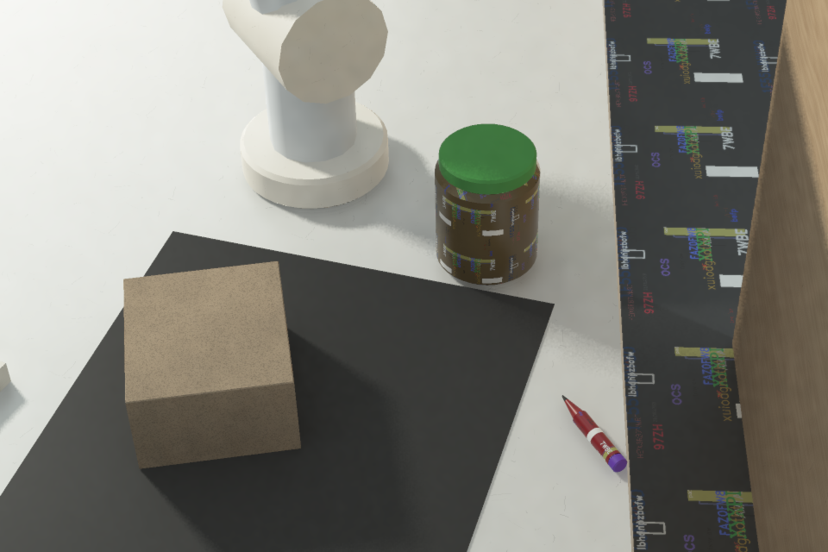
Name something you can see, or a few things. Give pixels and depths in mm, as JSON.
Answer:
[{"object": "marker", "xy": [596, 437], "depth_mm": 1208}, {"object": "jar", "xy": [486, 203], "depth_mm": 1290}]

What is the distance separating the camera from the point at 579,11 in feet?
5.521

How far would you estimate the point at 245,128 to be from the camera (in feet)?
4.866

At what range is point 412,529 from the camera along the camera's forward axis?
3.802 ft

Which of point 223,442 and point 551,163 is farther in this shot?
point 551,163

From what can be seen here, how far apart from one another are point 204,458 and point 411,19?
0.648 meters

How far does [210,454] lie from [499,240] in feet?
1.006

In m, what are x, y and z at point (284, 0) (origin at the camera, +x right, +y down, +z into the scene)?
(-0.110, -0.234, 1.317)

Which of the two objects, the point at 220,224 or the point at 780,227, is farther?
the point at 780,227

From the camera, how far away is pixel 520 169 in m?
1.291

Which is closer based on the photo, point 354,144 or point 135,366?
point 135,366

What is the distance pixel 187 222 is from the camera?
4.702 ft

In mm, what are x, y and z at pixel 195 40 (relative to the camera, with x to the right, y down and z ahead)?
(-233, -252, 1659)

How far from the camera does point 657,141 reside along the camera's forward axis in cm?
268.5

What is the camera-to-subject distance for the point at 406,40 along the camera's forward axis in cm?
164.8

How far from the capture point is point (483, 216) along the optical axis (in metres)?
1.300

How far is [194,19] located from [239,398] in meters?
0.645

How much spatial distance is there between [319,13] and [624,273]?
1.212 m
